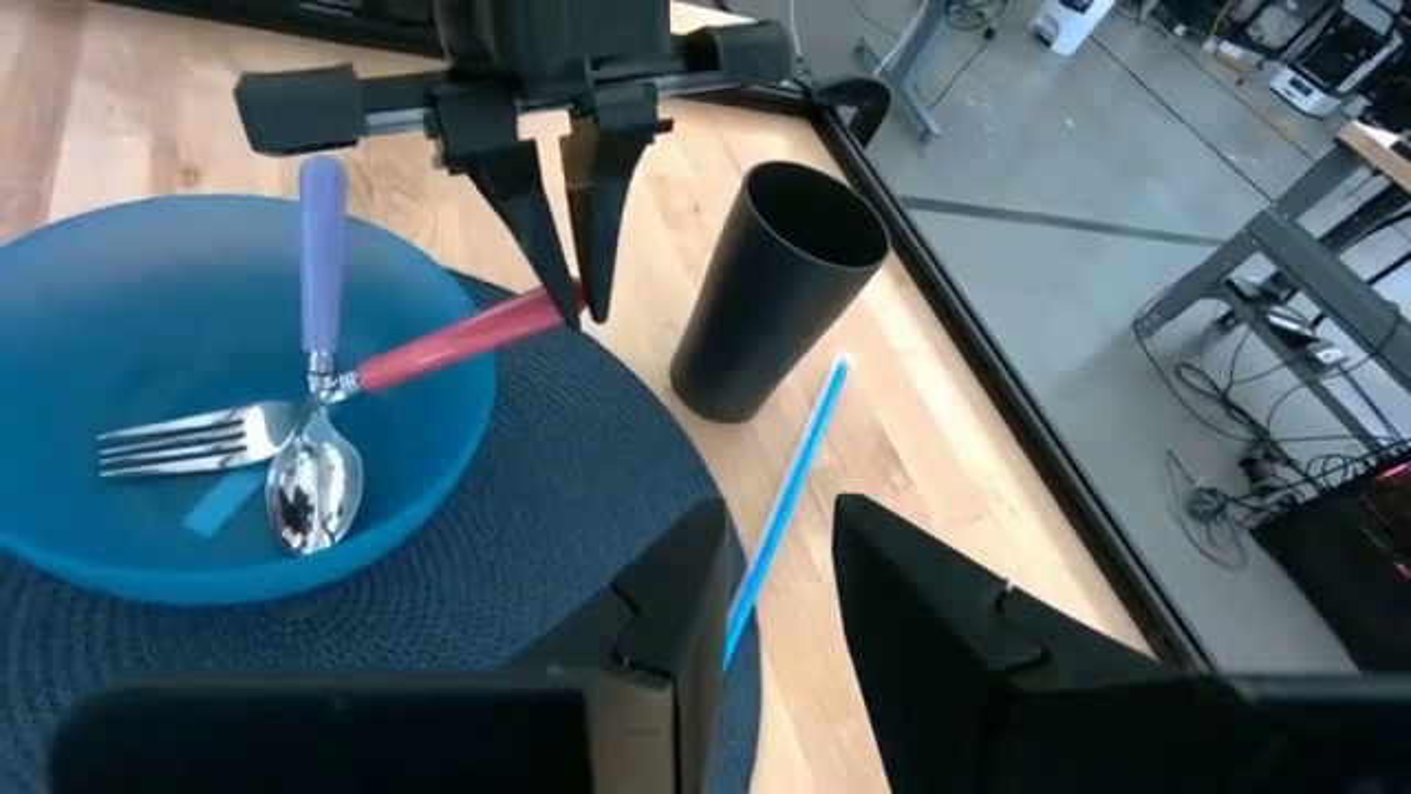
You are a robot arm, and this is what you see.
Of the blue bowl and the blue straw, nearest the camera position is the blue bowl.
The black cup measures 2.6in across.
Weighing the purple-handled spoon against the black cup for camera distance, the nearer is the purple-handled spoon.
